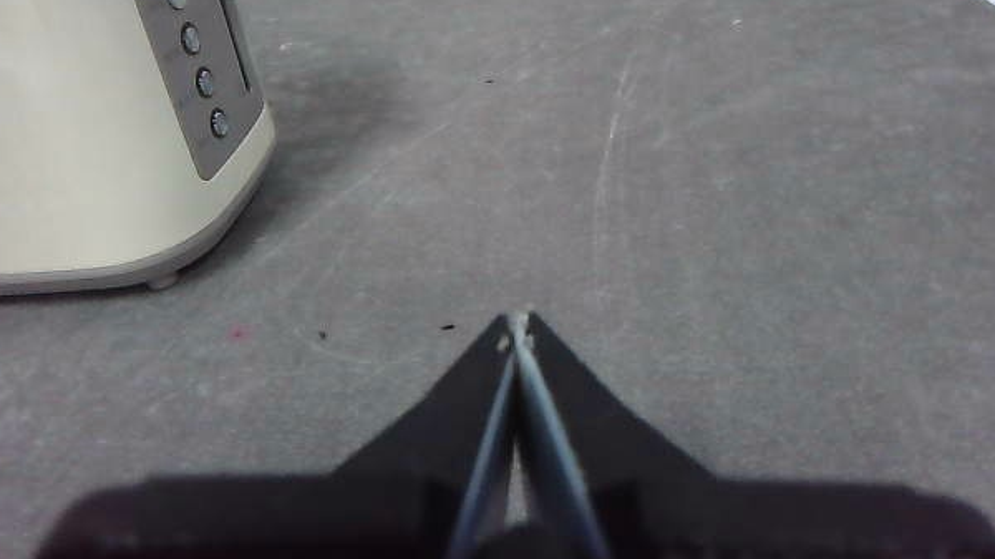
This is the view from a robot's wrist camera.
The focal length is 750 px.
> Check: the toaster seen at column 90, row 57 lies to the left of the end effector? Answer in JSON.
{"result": true}
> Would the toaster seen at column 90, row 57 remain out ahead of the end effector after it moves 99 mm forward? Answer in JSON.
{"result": true}
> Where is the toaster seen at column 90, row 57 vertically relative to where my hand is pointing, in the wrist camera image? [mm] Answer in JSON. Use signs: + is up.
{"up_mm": 16}
